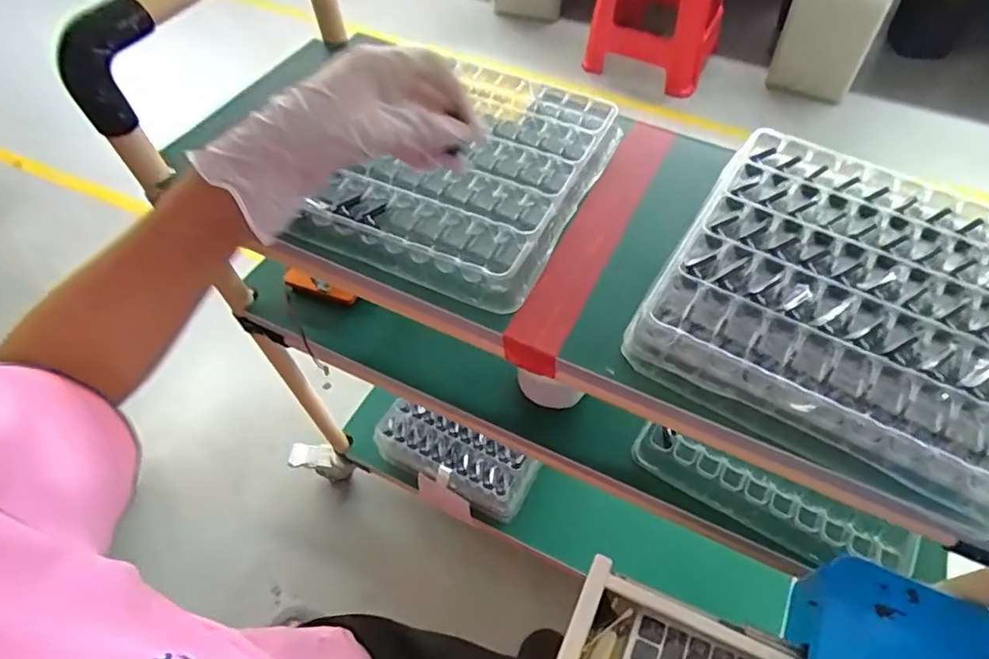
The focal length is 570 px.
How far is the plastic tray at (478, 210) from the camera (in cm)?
50.8
